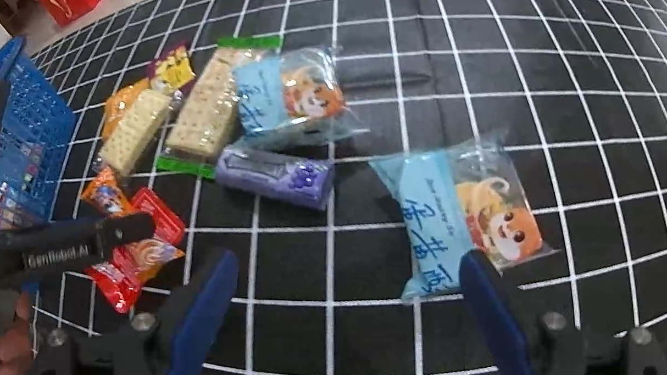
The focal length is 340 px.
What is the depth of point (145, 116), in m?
0.25
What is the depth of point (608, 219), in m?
0.17
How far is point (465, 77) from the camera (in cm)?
23.8
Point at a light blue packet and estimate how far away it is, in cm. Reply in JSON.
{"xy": [292, 102], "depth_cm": 20.5}
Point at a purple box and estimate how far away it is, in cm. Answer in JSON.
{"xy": [301, 182], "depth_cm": 19.5}
